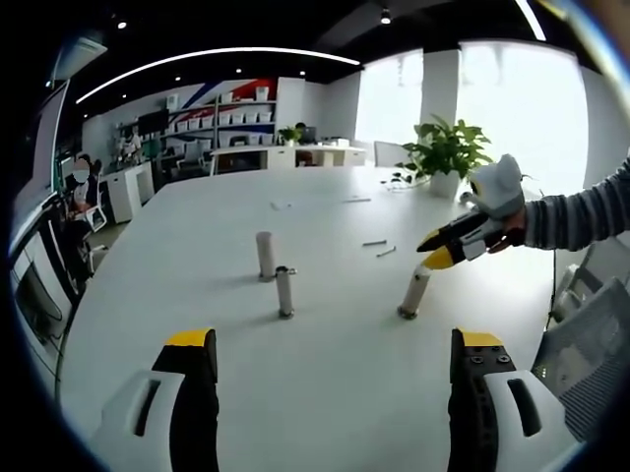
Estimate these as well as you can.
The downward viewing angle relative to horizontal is 28°.
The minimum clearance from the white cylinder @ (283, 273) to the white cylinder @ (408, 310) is 12cm.
